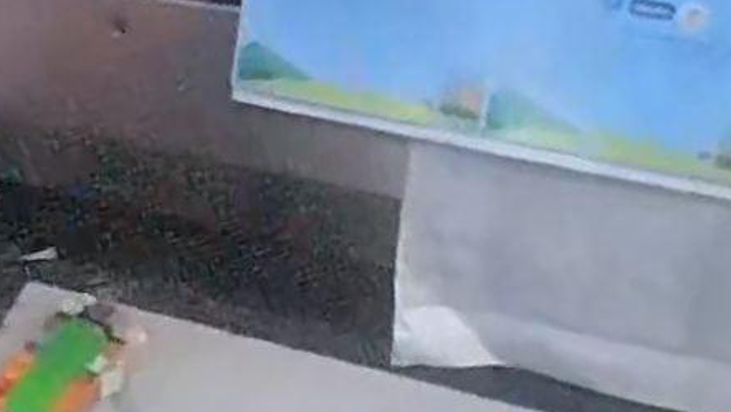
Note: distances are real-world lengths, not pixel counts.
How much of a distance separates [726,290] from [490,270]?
0.454ft

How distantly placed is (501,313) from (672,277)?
0.355ft

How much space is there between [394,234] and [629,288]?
14.8cm

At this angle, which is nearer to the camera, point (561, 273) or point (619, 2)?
point (619, 2)

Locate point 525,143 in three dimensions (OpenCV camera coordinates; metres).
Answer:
(0.092, -0.036, 0.562)

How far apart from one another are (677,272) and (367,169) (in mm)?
195

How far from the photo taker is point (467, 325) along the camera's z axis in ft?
2.087

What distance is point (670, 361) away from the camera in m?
0.612

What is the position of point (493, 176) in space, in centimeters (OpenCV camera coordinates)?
(7.7, -1.8, 58.1)

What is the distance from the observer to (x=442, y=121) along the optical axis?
1.851 feet

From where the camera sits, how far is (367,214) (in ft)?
2.024

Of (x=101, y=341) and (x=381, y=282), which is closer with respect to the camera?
(x=101, y=341)

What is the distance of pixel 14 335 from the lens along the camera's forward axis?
22.42 inches

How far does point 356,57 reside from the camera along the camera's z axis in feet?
1.857

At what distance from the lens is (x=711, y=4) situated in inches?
20.54

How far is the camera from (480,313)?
63.3cm

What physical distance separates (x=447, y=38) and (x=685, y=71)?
131 millimetres

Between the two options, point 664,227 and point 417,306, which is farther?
point 417,306

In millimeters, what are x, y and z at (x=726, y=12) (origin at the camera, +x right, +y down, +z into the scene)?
(191, -103, 521)

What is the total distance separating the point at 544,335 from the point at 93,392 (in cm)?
29.1

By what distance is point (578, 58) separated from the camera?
1.797ft
